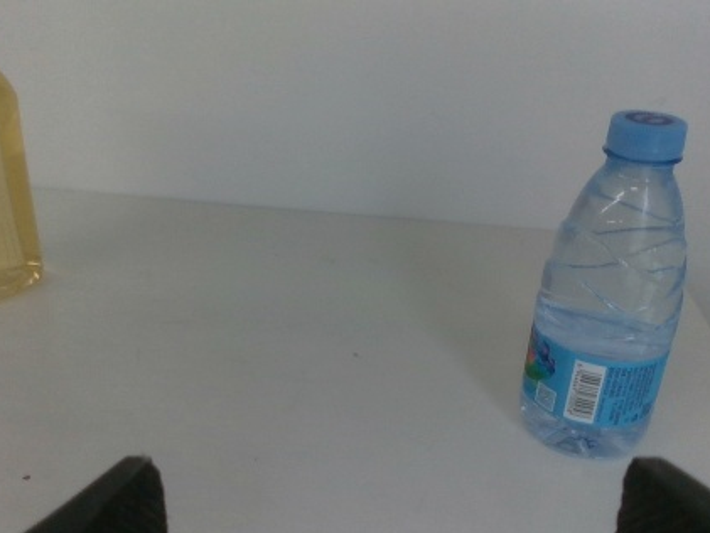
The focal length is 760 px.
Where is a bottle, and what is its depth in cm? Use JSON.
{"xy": [609, 301], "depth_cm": 34.8}
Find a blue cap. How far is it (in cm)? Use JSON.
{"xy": [646, 134], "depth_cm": 31.6}
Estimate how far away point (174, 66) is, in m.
0.606
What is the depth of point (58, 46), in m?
0.603
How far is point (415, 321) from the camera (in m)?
0.501
